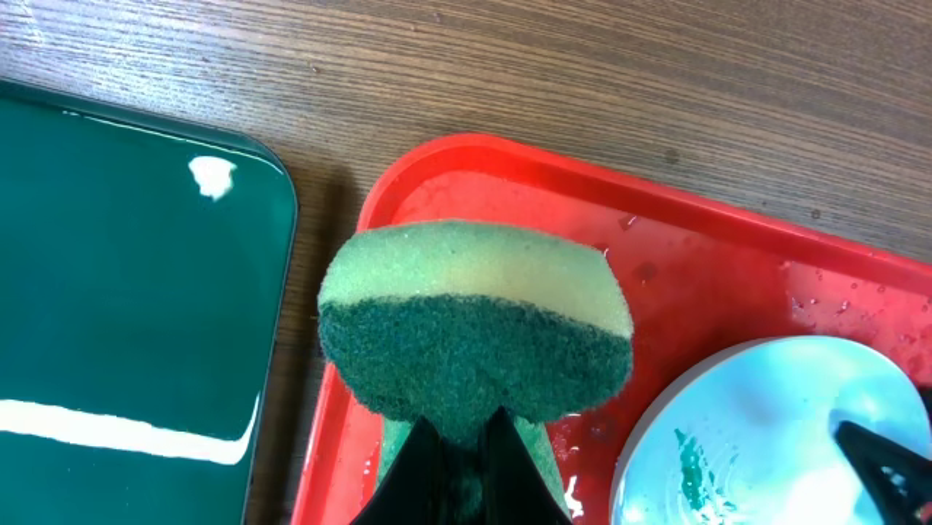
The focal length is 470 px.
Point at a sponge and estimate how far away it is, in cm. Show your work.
Pixel: (476, 318)
Endpoints: (321, 334), (631, 334)
Size in pixels = 631 - 321 = 310 px
Physical size ~ 5.7 cm
Distance from the camera = focal length * physical size / size in pixels = 470 * 5.7 / 310 = 8.6 cm
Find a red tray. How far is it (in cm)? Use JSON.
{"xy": [733, 277], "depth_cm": 24.0}
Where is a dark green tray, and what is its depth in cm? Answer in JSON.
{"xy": [150, 204], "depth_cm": 19.3}
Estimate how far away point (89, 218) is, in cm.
19.1
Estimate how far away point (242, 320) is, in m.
0.208
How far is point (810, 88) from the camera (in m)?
0.230
